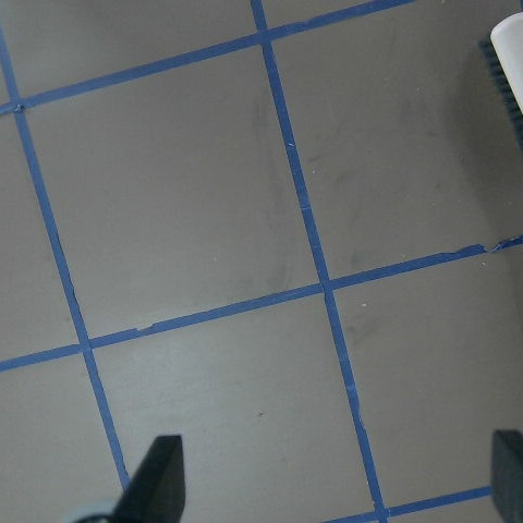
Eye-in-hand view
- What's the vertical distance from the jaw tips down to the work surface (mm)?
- 328mm.
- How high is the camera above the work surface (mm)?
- 480mm.
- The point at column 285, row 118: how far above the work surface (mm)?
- 0mm.
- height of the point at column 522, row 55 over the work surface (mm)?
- 55mm.
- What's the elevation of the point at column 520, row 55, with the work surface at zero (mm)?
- 55mm.
